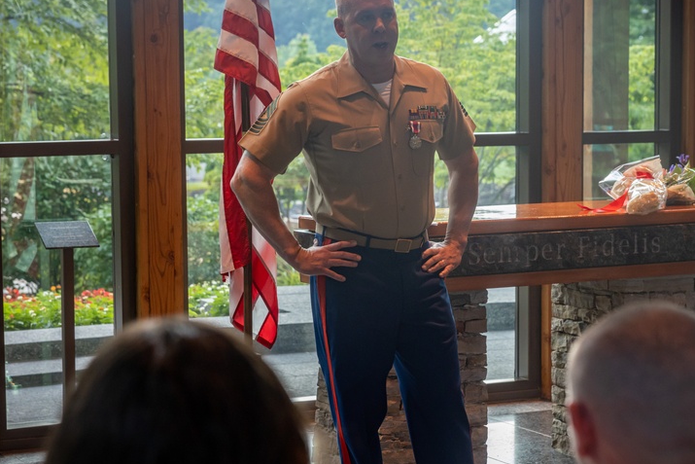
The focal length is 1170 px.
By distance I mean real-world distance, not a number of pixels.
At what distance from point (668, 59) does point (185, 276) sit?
2906 millimetres

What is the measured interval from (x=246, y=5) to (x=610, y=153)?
2515 millimetres

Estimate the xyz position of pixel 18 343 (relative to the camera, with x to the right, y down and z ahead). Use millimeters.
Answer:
(-1460, 498, 5258)

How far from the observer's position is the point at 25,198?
17.2 ft

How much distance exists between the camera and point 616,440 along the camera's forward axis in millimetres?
1297

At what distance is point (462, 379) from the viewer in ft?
14.8

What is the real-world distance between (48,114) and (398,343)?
2.37 meters

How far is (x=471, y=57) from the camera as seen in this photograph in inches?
239

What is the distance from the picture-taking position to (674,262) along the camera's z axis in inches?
183

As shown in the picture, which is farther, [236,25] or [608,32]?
[608,32]

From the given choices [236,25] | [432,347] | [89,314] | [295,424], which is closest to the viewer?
[295,424]

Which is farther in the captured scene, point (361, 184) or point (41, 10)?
point (41, 10)

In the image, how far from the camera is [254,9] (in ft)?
14.9

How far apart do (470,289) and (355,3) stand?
1.27 metres

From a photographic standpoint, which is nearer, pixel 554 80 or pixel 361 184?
pixel 361 184

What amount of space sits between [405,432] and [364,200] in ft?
3.86

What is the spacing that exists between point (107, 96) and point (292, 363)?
1577 millimetres

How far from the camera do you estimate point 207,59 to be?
17.9 ft

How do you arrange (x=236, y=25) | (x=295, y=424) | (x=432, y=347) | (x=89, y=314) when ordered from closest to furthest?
1. (x=295, y=424)
2. (x=432, y=347)
3. (x=236, y=25)
4. (x=89, y=314)

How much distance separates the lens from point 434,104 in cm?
370

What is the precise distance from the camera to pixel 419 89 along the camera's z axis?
3.69 metres

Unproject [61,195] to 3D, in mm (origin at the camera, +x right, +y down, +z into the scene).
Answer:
(-1276, -164, 5297)

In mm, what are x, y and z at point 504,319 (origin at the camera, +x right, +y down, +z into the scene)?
(840, 466, 6216)
